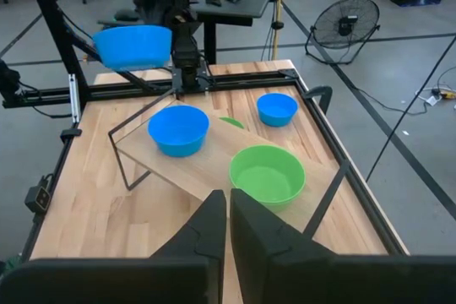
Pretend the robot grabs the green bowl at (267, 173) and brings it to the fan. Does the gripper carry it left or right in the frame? right
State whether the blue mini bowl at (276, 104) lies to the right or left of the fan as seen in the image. left
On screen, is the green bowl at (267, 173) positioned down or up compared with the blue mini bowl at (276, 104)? down
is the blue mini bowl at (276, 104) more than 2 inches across yes
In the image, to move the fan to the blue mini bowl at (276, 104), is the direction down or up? down
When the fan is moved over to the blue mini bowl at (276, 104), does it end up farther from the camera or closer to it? closer
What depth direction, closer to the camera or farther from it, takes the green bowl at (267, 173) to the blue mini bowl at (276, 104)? farther
